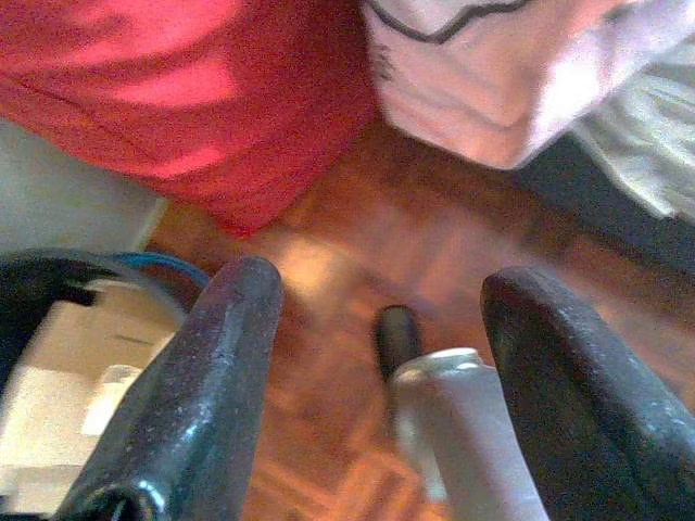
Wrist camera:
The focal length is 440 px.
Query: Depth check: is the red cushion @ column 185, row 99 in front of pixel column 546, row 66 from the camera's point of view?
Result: no
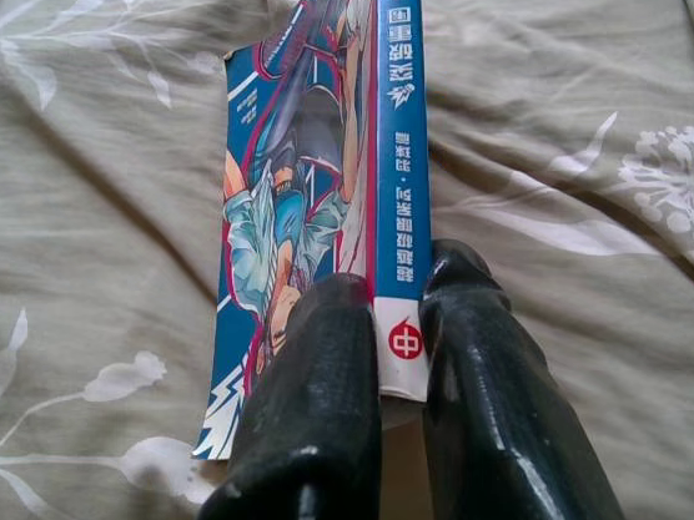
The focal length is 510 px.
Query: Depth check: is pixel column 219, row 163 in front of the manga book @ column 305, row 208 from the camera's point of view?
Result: no
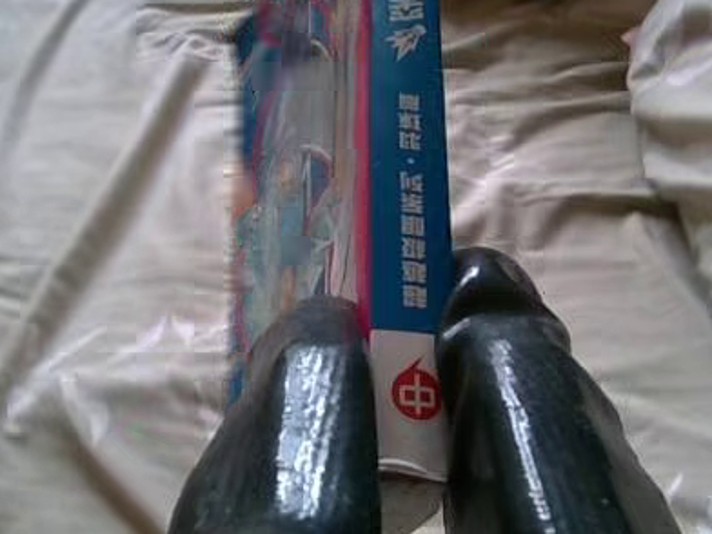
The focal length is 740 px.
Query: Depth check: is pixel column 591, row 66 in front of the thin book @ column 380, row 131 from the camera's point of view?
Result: no
